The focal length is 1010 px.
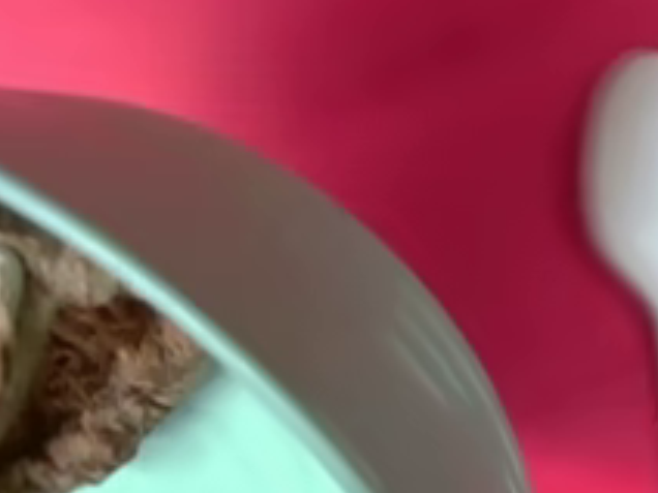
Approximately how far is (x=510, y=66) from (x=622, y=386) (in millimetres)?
76

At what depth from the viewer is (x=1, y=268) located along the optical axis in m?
0.114

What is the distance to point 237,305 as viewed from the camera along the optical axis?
7.5 centimetres

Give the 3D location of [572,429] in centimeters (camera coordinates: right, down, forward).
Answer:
(5.6, 4.2, 22.4)

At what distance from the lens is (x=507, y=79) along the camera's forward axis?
0.686ft

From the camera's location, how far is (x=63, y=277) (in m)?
0.117

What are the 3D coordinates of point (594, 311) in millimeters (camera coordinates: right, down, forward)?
(59, 14, 217)

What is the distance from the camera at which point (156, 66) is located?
0.218m

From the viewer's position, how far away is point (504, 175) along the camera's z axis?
213 millimetres

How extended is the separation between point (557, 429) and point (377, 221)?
63 millimetres

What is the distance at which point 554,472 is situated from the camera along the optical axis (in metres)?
0.227

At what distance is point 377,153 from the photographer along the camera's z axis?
21.6 centimetres

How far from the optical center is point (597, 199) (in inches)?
8.15

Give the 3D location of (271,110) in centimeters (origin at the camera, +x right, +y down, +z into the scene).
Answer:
(-1.1, -2.8, 21.7)
